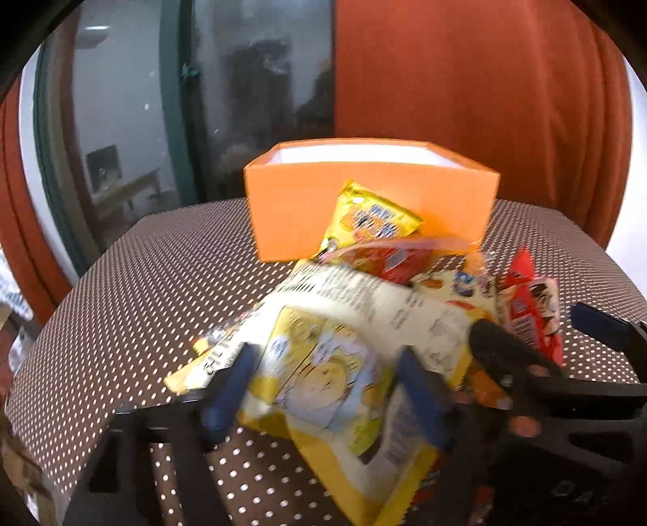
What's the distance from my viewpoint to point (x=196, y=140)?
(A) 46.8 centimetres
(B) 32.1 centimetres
A
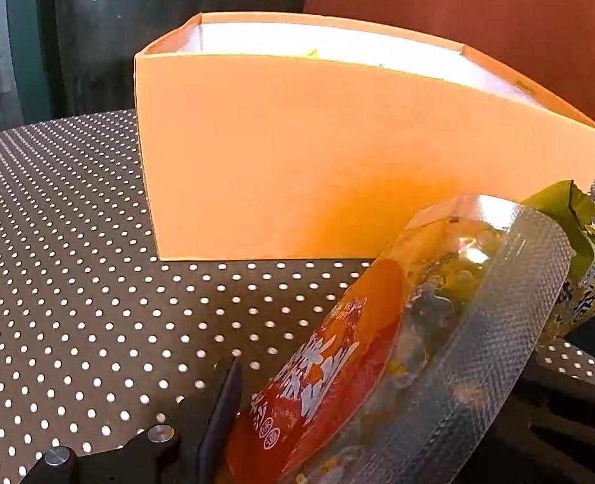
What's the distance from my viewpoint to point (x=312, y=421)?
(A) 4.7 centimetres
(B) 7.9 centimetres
B
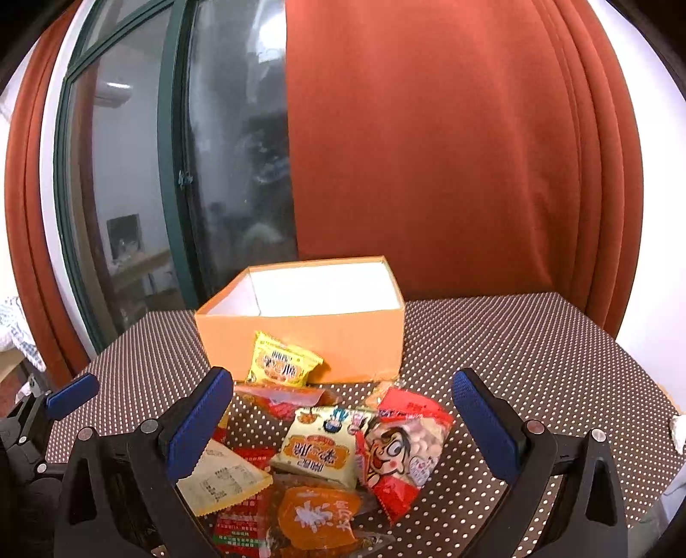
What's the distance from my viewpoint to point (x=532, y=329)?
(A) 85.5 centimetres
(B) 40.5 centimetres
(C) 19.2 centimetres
B
